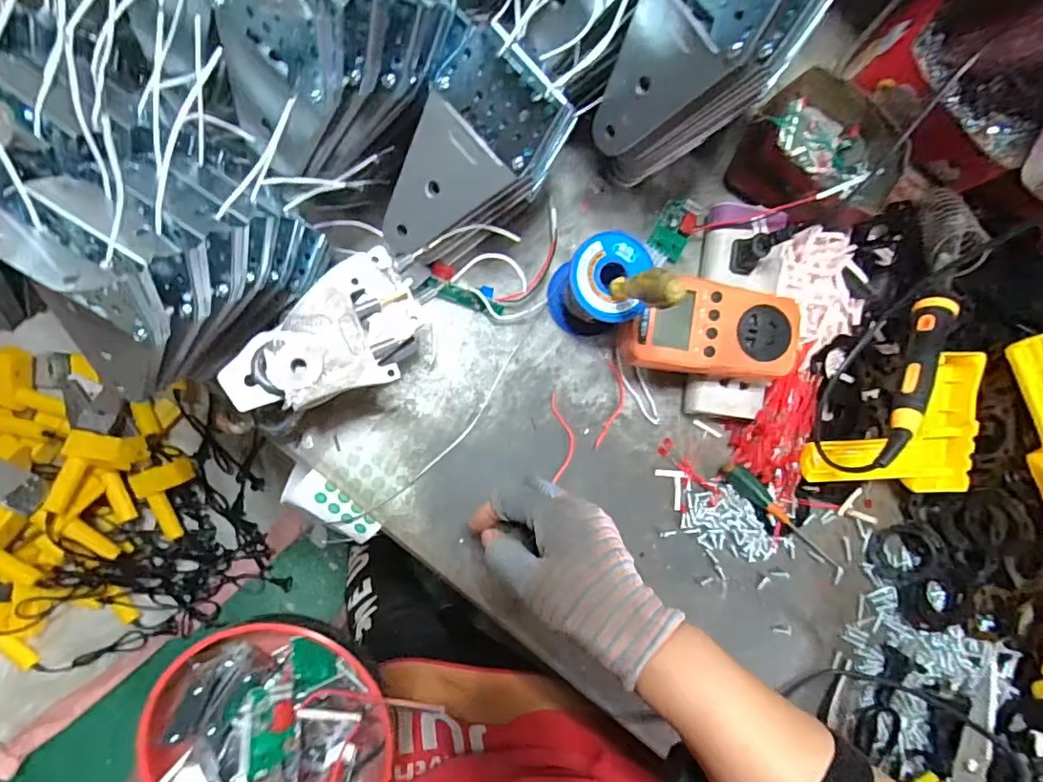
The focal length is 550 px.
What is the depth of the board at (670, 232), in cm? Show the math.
Opposite edges: (688, 200), (659, 256)
Actual span ≈ 5.2 cm
Span in the image = √((688 - 659)² + (256 - 200)²) = 63 px
Distance = focal length · actual span / span in the image = 550 · 5.2 / 63 = 45.4 cm
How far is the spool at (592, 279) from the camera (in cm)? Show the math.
Opposite edges: (547, 307), (645, 307)
Actual span ≈ 7.5 cm
Span in the image = 645 - 547 = 98 px
Distance = focal length · actual span / span in the image = 550 · 7.5 / 98 = 42.1 cm
